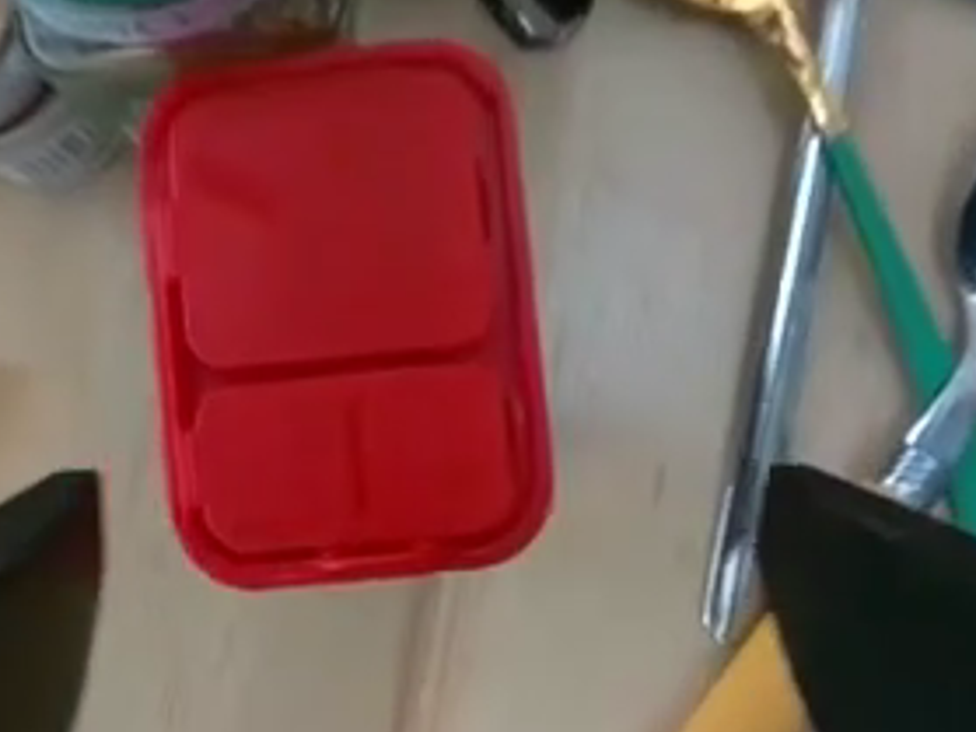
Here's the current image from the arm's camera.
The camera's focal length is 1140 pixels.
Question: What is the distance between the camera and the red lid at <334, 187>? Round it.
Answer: 14 centimetres.

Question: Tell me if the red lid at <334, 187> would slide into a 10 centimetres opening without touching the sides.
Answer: Yes.

